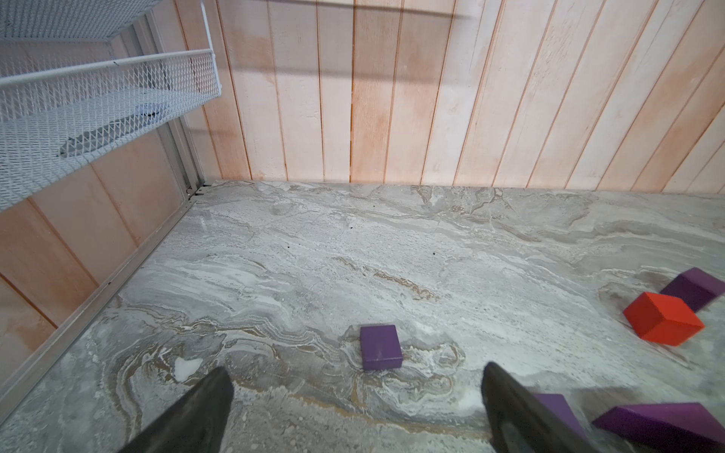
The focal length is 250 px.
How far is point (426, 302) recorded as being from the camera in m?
0.254

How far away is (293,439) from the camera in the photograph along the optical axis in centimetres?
16.6

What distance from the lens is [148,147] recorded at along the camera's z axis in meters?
0.362

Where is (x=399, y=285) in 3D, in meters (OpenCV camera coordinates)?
(0.045, 0.054, 0.268)

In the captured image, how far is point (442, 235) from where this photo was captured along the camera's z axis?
1.105 ft

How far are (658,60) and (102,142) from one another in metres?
0.692

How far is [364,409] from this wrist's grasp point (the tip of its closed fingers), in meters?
0.110

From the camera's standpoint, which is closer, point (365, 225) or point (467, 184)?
point (365, 225)

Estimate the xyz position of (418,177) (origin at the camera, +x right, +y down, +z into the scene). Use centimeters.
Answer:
(11.6, -9.4, 47.5)

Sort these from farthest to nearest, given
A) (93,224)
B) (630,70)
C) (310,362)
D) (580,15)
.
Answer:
(630,70) > (580,15) > (93,224) > (310,362)

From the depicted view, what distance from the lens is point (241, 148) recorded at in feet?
1.448

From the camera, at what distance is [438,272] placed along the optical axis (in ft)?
0.937

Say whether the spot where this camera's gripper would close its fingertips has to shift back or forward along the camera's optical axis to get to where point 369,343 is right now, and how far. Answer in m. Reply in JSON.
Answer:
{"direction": "forward", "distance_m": 0.108}

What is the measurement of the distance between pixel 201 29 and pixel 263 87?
0.098 metres

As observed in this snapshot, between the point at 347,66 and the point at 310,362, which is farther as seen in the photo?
the point at 347,66

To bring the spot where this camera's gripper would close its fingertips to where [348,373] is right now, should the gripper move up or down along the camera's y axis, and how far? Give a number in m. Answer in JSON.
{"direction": "down", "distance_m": 0.054}

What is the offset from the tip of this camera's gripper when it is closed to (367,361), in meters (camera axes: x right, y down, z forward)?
(0.009, 0.043, 0.099)

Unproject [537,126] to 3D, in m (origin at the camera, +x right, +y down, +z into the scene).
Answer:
(0.305, -0.166, 0.428)

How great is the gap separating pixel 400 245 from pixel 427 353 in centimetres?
13.1

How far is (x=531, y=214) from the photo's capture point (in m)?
0.381

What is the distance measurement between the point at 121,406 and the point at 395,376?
0.196 meters

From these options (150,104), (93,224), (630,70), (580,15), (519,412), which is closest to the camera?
(519,412)

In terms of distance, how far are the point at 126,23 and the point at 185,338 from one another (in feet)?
1.083

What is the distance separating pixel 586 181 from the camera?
1.580ft

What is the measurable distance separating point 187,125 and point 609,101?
68.8cm

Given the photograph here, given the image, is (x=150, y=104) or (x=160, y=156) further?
(x=160, y=156)

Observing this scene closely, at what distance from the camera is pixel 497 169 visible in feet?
1.535
